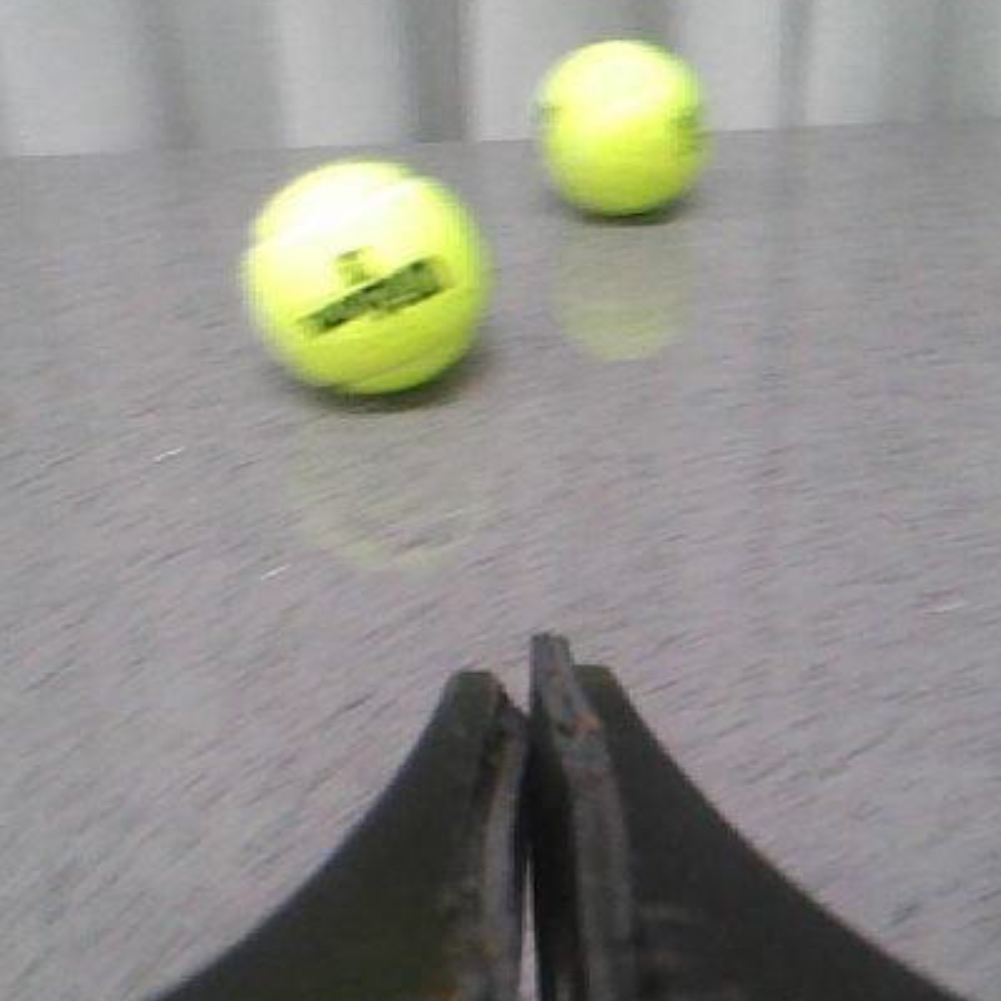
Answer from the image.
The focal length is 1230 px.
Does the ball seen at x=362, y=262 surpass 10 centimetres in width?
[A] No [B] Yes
[A] No
